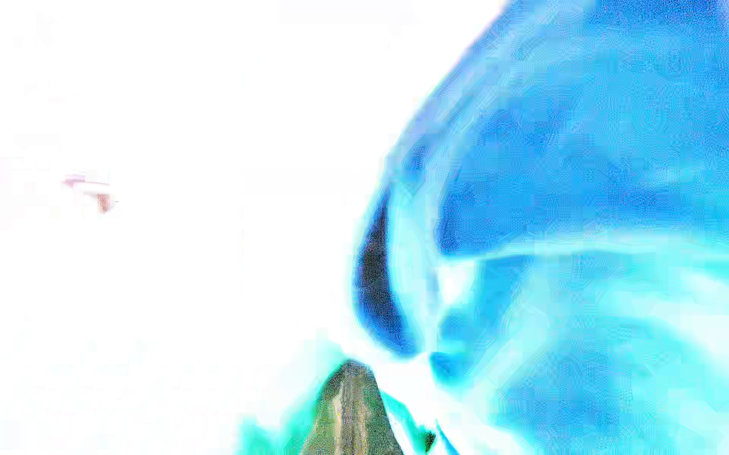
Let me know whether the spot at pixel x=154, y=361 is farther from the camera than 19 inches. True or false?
false
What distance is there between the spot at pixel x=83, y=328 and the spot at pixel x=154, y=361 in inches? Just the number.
2.7
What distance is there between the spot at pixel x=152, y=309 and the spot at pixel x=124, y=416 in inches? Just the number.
3.4
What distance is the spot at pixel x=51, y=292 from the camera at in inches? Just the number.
8.5
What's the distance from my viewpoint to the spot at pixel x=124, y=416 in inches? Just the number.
8.2
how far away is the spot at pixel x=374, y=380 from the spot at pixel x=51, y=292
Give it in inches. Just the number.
11.7
